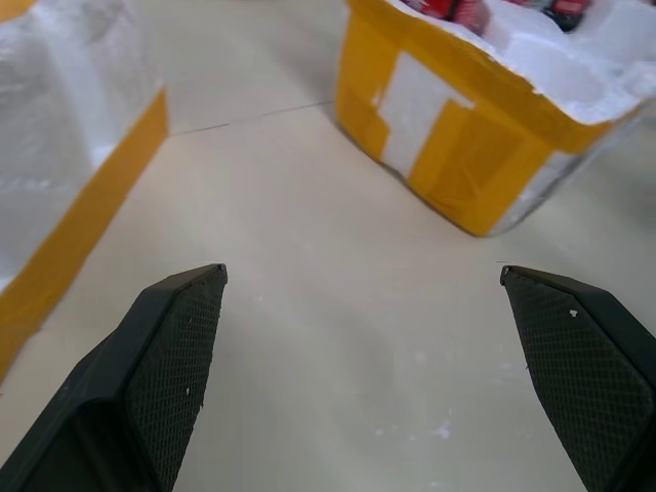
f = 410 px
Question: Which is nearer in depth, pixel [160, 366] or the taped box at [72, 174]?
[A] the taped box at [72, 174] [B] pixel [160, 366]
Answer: [B]

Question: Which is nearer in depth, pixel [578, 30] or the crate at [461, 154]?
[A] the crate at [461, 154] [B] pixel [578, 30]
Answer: [A]

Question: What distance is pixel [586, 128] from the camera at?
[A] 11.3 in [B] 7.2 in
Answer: [B]

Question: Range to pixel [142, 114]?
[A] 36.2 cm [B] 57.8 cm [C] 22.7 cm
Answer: [C]

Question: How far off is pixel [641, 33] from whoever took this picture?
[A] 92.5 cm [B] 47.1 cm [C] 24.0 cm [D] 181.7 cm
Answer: [C]

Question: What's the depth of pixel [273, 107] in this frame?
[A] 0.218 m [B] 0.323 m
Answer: [B]

